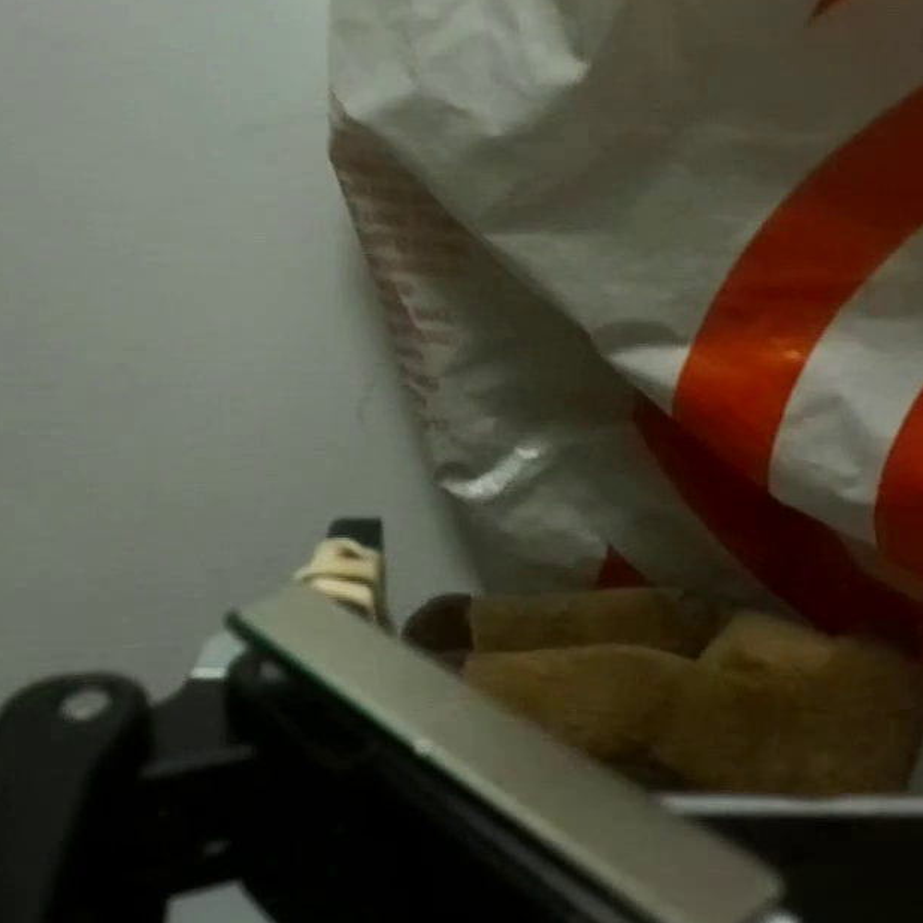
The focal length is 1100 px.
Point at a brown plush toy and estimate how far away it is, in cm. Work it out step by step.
Pixel: (698, 692)
Edge pixels: (408, 619), (916, 756)
Span in the image = √((916 − 408)² + (756 − 619)²) = 526 px
Real span ≈ 12.1 cm
Distance from the camera = focal length × real span ÷ span in the image = 1100 × 12.1 ÷ 526 = 25.3 cm
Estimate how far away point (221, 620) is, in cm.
28.7
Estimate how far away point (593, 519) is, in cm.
26.8
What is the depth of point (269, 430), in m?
0.28
